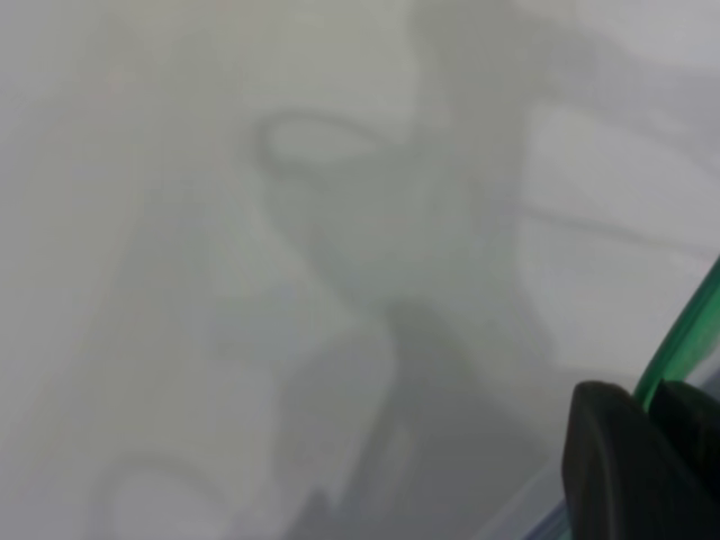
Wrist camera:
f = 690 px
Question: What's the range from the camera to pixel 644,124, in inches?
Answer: Roughly 16.2 in from the viewpoint.

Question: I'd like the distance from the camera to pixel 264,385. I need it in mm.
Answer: Close to 286 mm.

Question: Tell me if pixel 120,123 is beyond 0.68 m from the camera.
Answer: nope

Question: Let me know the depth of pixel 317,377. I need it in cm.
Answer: Estimated at 29.3 cm.

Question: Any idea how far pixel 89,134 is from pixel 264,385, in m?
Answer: Straight line: 0.145 m.

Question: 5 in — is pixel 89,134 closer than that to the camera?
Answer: nope

